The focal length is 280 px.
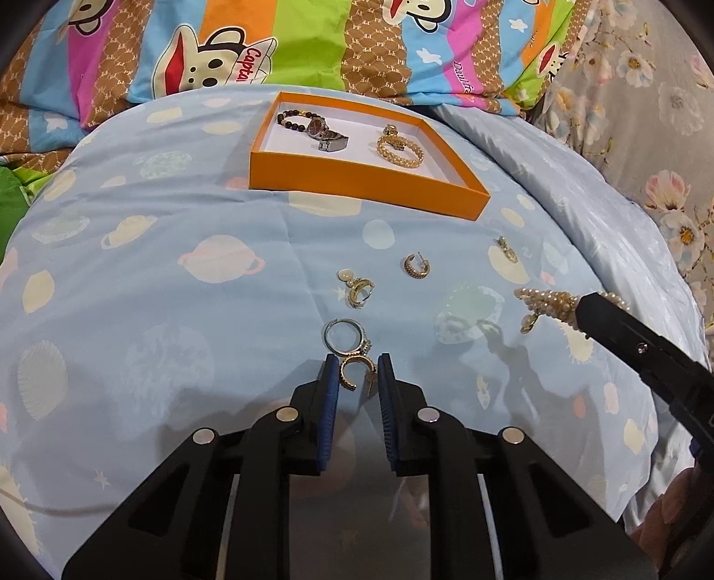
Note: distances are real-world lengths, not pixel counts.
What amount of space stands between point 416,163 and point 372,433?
0.276 m

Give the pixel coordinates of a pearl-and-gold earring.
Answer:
(355, 287)

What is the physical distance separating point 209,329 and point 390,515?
12.3cm

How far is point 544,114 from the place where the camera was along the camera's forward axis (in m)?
0.804

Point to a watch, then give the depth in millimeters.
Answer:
(327, 136), 270 millimeters

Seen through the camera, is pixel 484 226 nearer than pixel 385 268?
No

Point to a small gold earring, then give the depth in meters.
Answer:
(506, 248), 0.236 meters

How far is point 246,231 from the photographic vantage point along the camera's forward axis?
0.167 meters

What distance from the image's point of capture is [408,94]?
18.27 inches

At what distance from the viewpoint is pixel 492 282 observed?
0.661ft

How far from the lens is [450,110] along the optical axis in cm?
46.8

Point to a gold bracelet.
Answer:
(399, 149)

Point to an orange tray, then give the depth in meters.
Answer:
(357, 188), 0.207 meters

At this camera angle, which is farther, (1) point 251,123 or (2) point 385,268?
(1) point 251,123

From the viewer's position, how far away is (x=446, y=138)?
41.4cm

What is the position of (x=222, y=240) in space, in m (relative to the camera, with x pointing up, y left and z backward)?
(0.031, 0.084, -0.158)

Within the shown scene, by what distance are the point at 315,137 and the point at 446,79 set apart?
47.2cm

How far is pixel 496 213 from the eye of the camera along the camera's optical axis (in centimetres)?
28.0

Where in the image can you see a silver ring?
(344, 335)

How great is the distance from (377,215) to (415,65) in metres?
0.498

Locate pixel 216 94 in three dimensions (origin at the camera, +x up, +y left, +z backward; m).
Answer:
(0.300, 0.216, -0.309)

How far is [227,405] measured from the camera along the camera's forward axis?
0.349 feet

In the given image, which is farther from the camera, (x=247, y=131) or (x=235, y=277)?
(x=247, y=131)
